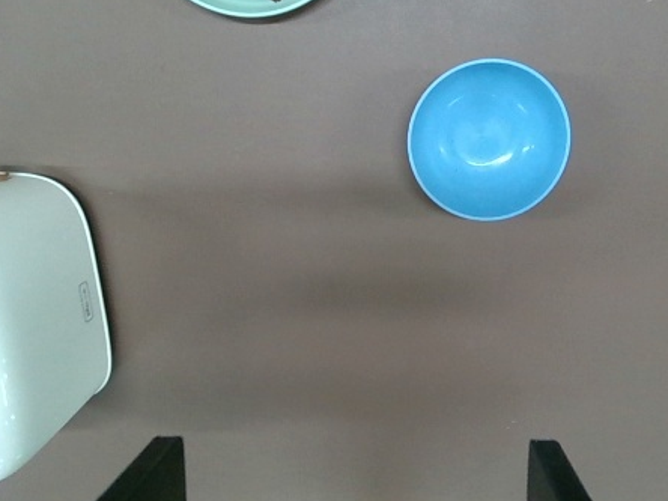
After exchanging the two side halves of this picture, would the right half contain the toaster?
Yes.

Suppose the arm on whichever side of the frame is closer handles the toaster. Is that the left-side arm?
Yes.

